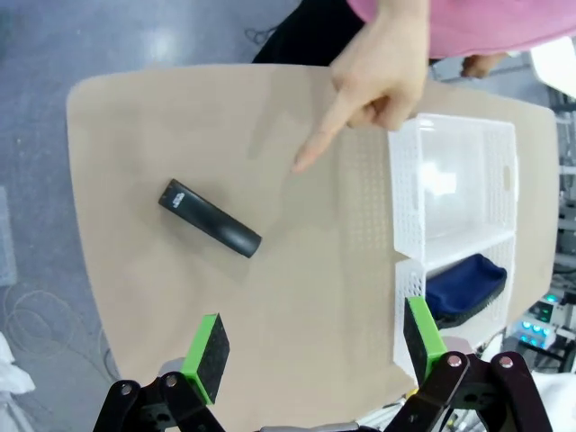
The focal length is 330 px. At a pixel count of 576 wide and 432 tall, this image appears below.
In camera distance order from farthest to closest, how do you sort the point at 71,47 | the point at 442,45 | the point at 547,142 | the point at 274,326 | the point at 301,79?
1. the point at 71,47
2. the point at 547,142
3. the point at 442,45
4. the point at 274,326
5. the point at 301,79

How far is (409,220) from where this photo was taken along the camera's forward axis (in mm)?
449

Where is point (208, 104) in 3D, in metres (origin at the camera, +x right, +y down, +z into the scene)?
(-0.094, -0.135, 0.355)

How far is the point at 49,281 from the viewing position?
1.043m

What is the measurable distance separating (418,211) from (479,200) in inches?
10.39

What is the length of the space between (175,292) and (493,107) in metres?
0.700

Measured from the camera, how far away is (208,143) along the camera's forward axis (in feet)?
1.186

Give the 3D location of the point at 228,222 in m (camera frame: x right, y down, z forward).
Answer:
(-0.063, 0.001, 0.333)

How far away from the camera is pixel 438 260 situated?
0.441 meters

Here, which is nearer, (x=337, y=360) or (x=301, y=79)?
(x=301, y=79)

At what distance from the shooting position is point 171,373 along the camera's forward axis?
99 millimetres

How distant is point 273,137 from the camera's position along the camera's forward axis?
392 millimetres

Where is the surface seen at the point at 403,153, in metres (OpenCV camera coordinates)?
(0.162, -0.097, 0.440)

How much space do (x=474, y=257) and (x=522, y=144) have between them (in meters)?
0.345

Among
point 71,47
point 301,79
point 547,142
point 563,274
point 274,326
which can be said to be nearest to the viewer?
point 301,79

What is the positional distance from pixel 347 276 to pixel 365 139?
0.200 metres

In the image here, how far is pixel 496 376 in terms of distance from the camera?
0.076m

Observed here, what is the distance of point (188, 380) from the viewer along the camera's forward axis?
0.099 metres

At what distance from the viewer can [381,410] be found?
757 mm

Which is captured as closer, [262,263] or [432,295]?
[262,263]

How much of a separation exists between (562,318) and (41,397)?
12.103ft

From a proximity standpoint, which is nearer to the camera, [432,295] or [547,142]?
[432,295]

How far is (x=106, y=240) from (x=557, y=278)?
10.495 ft
